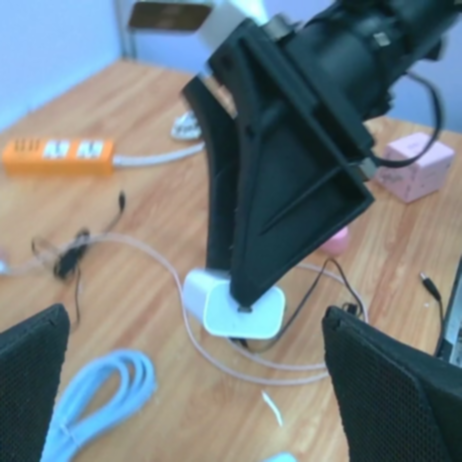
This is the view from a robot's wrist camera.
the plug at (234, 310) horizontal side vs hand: right
